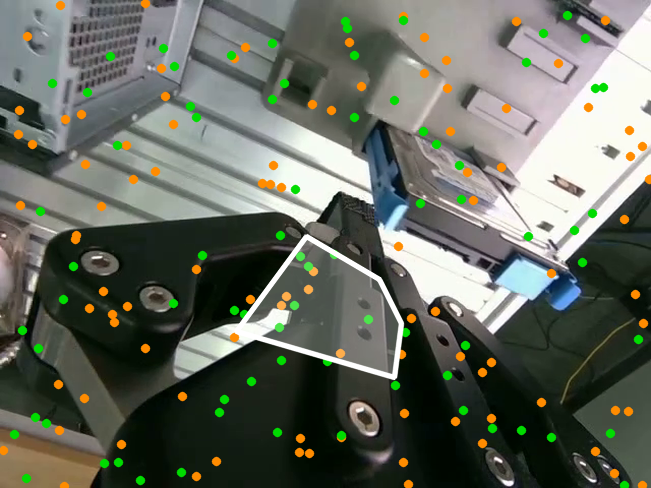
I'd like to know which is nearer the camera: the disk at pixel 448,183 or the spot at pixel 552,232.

The disk at pixel 448,183 is closer.

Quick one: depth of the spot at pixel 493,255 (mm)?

Maybe 209 millimetres.

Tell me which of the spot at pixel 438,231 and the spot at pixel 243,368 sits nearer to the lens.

The spot at pixel 243,368 is the nearer one.

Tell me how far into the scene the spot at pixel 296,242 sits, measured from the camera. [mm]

109 millimetres or so.

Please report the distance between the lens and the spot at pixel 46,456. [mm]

That's 1214 millimetres.

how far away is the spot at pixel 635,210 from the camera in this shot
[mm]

Somewhere near 1174 millimetres.

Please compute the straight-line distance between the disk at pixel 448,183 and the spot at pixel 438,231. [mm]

approx 41 millimetres

